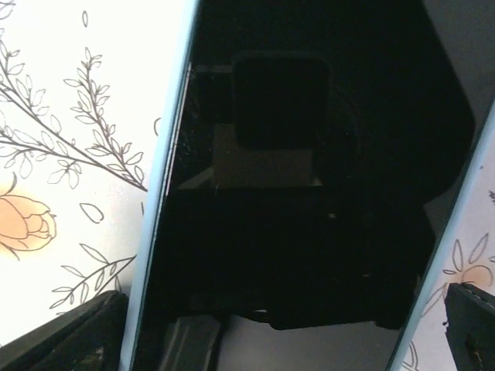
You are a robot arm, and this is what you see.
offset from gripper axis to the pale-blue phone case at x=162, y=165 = 3.4 centimeters to the left; 4.0 centimeters up.
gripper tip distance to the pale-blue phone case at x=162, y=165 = 5.3 centimeters.
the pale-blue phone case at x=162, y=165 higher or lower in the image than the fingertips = Higher.
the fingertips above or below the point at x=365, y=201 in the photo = Below.
